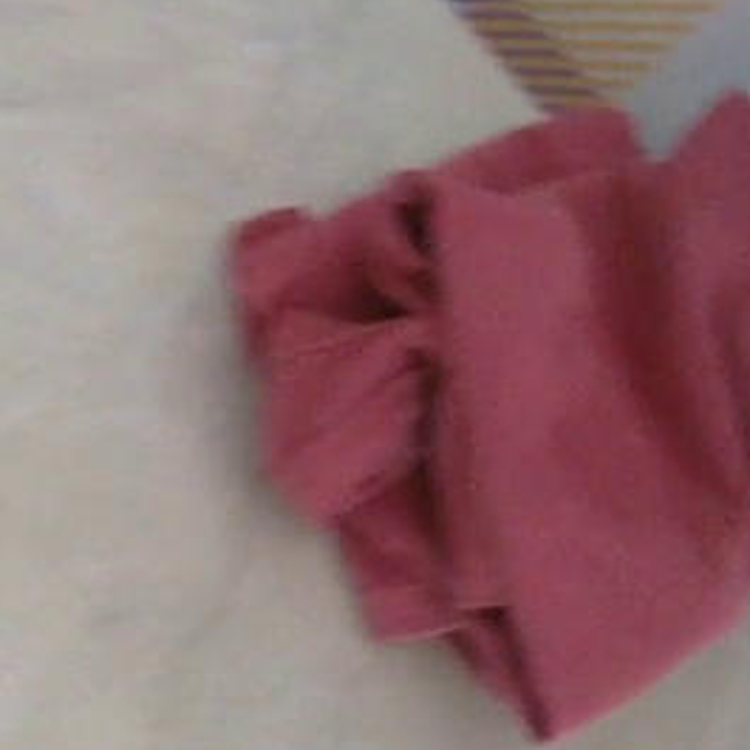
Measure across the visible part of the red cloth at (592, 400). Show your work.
True span ≈ 16.9 cm
Edges: (442, 167), (734, 619)
Span in pixels = √((734 - 442)² + (619 - 167)²) = 538 px
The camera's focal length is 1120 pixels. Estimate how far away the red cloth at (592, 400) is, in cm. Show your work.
Depth = focal length · true span / span in pixels = 1120 · 16.9 / 538 = 35.2 cm
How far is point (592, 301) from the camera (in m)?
0.366
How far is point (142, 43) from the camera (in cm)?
41.5
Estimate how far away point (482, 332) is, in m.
0.314
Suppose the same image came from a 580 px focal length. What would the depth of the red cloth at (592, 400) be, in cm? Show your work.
Depth = focal length · true span / span in pixels = 580 · 16.9 / 538 = 18.2 cm
